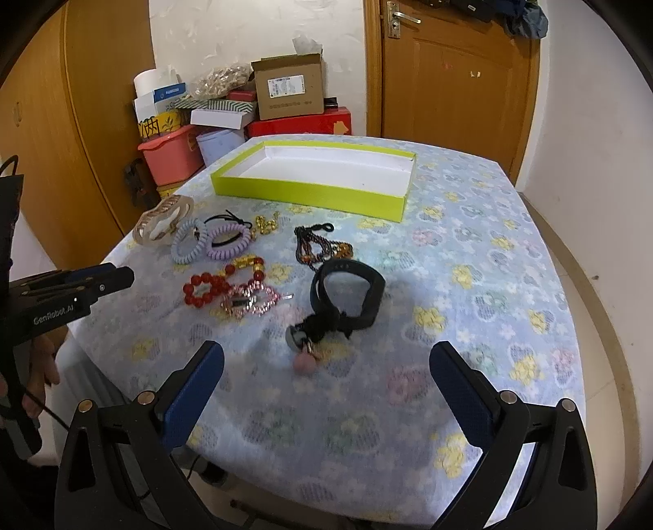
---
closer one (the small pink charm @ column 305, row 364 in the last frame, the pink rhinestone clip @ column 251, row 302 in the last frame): the small pink charm
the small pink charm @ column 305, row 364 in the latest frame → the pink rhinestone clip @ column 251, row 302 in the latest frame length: 7.2 cm
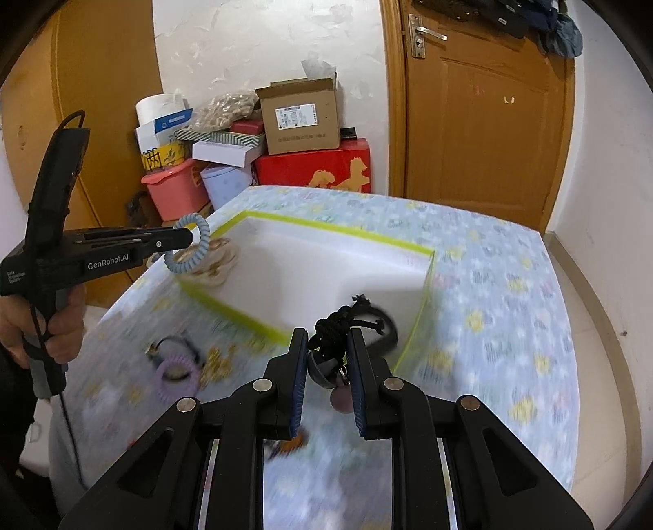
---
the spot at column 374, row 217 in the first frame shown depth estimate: 27.6 cm
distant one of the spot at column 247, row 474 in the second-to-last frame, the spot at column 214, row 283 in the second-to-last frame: the spot at column 214, row 283 in the second-to-last frame
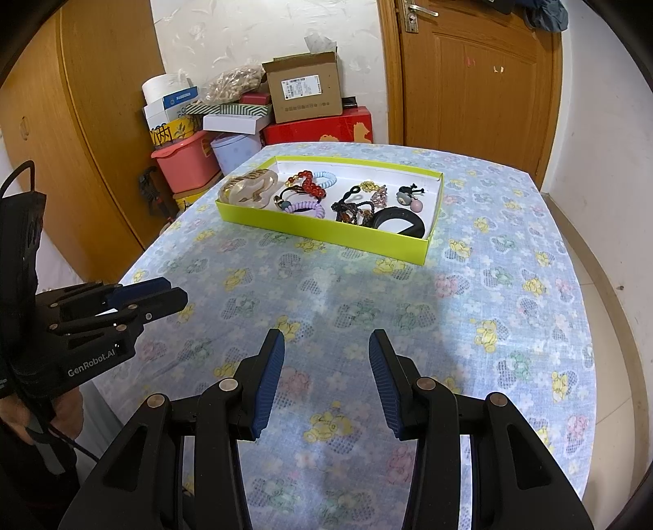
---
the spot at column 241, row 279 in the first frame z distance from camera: 22.4 cm
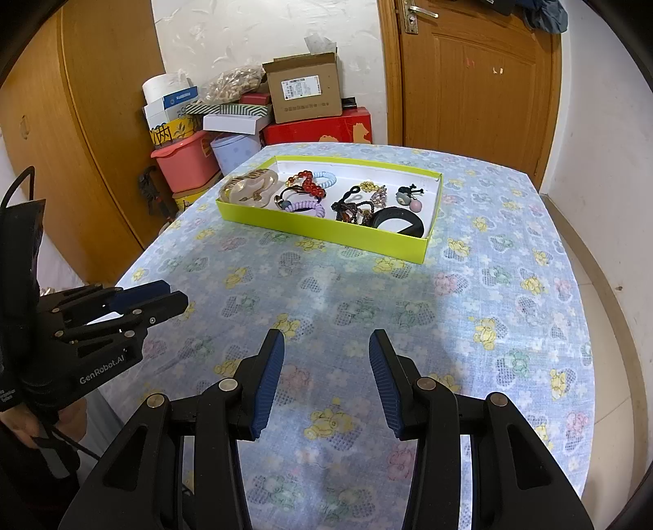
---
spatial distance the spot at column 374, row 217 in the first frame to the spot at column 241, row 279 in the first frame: 15.9 cm
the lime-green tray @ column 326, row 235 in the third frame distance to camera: 26.4 cm
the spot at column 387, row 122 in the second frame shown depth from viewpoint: 81.1 cm
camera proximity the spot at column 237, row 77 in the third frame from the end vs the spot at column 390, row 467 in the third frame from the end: the spot at column 390, row 467 in the third frame from the end
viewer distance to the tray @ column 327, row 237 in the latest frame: 26.8 cm
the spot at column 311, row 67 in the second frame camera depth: 57.2 cm
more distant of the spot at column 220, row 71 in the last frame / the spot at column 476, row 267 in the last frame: the spot at column 220, row 71 in the last frame
